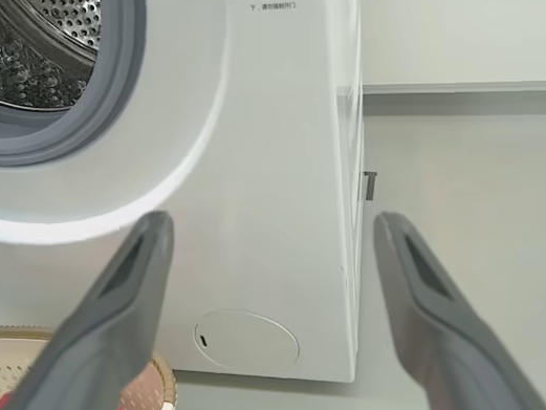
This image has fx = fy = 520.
Prompt: In this picture, how far from the camera is pixel 205,392?
Response: 54.1 cm

Prompt: how far between pixel 91,351 and pixel 443,367
Response: 4.9 cm

Prompt: How far is pixel 91,351 from where the picture was taken?
Response: 7.1 cm

Prompt: Is pixel 443,367 more in the foreground than pixel 543,87? Yes or no?
Response: Yes

Prompt: the depth at pixel 487,281?
Response: 63.7 cm

Prompt: Verify: pixel 216,303 has smaller depth from the camera than pixel 477,159. Yes or no?
Response: Yes

Prompt: Give an estimate of the distance between pixel 216,303 and pixel 205,392.
Response: 13.5 cm

